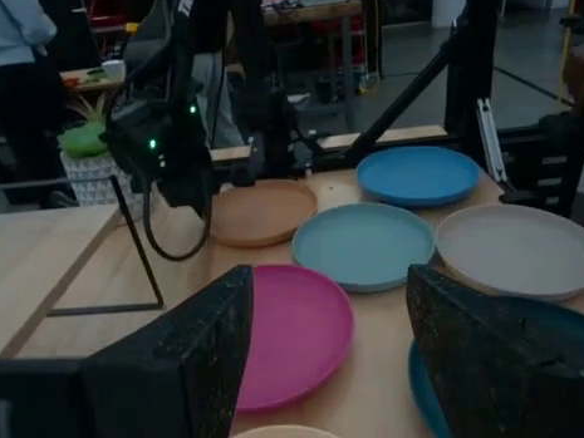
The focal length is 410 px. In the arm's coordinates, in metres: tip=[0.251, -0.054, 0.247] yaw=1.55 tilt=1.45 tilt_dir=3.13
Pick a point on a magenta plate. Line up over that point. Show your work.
Magenta plate: at (292, 331)
Going straight down, the gripper lands: below the image
Error right in the image ≈ -0.039 m
Error up in the image ≈ 0.241 m
Image right, in the arm's axes = (cos(yaw), sin(yaw)) = (cos(1.55), sin(1.55)) = (0.021, 1.000)
Image up, in the arm's axes = (-sin(yaw), cos(yaw)) = (-1.000, 0.021)
Move = error right × image right + error up × image up = -0.039 × (0.021, 1.000) + 0.241 × (-1.000, 0.021) = (-0.242, -0.034) m
Target = tip + move = (0.251, -0.054) + (-0.242, -0.034) = (0.009, -0.088) m
Distance to move = √((-0.242)² + (-0.034)²) = 0.244 m
Lined up to begin with (within 0.02 m)? 0.244 ≥ 0.02, so no
